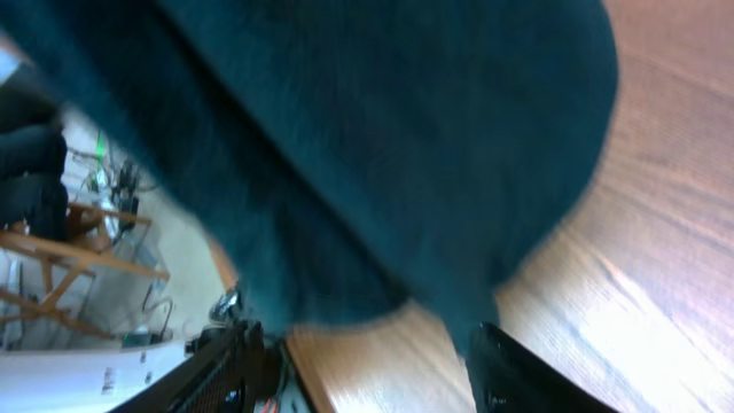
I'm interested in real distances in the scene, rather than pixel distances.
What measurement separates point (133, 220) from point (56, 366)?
2342 millimetres

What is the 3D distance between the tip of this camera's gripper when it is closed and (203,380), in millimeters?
42

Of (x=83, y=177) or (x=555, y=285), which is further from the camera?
(x=83, y=177)

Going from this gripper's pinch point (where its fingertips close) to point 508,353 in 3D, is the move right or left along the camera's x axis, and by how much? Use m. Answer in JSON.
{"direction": "right", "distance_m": 0.029}

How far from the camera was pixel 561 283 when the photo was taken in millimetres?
393

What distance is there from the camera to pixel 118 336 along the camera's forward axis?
1990mm

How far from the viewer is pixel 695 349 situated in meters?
0.329

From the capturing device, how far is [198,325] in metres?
1.756

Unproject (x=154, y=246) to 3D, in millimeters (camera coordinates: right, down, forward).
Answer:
(-1232, 244, 2178)

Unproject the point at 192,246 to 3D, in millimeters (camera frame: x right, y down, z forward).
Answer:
(-926, 223, 2003)

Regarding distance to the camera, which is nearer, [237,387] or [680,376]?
[237,387]

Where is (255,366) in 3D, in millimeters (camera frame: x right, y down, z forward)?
(-28, 42, 95)

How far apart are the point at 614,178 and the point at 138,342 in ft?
6.794

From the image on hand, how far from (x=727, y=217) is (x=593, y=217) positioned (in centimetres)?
10.9

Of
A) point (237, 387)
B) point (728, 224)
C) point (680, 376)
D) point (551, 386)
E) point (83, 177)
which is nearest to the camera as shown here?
point (551, 386)

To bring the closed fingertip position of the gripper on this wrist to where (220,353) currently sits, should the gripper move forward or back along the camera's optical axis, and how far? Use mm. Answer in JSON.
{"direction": "back", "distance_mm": 22}

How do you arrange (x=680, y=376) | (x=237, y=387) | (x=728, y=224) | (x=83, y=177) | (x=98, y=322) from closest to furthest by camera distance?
(x=237, y=387)
(x=680, y=376)
(x=728, y=224)
(x=98, y=322)
(x=83, y=177)

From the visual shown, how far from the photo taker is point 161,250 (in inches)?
83.69

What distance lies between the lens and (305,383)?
1.571ft

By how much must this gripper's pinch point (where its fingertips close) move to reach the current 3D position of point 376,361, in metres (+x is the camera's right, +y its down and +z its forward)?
(0.016, 0.156, 0.355)

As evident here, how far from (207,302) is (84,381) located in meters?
1.611

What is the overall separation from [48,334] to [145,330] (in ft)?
2.644

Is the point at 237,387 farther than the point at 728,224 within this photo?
No

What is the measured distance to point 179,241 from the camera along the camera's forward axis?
2.073m

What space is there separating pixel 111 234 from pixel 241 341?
8.971 feet

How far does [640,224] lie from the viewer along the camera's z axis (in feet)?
1.251

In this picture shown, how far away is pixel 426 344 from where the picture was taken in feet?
1.415
